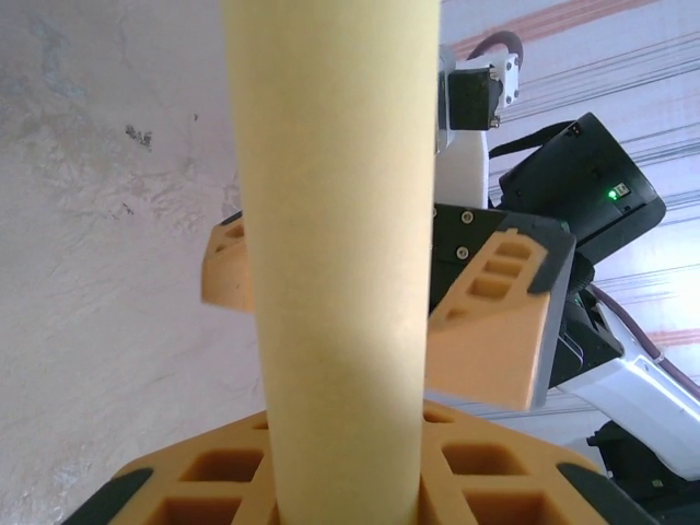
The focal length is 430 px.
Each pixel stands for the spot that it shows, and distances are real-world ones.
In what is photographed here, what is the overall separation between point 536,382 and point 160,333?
318 millimetres

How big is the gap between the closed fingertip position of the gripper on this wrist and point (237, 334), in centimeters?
38.7

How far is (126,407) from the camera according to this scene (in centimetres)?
30.7

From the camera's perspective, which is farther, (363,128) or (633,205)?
(633,205)

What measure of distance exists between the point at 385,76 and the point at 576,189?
215 mm

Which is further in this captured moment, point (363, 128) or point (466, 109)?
point (466, 109)

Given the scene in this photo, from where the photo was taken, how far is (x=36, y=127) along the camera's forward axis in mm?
283

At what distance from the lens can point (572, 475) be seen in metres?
0.060

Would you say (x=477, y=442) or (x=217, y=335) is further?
(x=217, y=335)

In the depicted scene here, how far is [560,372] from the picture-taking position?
0.874ft

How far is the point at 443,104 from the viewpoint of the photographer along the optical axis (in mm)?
169

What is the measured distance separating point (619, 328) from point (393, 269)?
33.8 centimetres

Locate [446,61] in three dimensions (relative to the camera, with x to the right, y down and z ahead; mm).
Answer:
(39, -76, 162)

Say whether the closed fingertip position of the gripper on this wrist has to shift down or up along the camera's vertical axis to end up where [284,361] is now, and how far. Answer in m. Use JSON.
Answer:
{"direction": "up", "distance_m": 0.023}

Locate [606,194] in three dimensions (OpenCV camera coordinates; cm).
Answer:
(13.3, -3.4, 21.6)

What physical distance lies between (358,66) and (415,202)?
0.015m

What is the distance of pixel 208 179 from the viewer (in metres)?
0.464

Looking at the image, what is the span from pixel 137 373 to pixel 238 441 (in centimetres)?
29.3

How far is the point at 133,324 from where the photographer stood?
330 millimetres

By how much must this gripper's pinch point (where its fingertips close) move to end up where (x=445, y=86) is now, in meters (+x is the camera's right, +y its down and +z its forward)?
(0.038, -0.102, 0.073)

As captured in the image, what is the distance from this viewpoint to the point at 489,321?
0.108 m

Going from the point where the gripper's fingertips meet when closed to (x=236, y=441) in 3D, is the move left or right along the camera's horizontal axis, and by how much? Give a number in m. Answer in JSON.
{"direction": "left", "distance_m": 0.019}

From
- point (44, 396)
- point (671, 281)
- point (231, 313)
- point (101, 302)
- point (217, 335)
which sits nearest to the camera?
point (44, 396)

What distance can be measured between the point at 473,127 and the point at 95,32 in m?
0.338

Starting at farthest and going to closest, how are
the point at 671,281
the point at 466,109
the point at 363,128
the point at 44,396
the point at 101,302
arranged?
1. the point at 671,281
2. the point at 101,302
3. the point at 44,396
4. the point at 466,109
5. the point at 363,128

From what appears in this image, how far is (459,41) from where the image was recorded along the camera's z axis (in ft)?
2.068

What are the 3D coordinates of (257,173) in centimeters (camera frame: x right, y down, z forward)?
(-0.9, -0.9, 4.3)
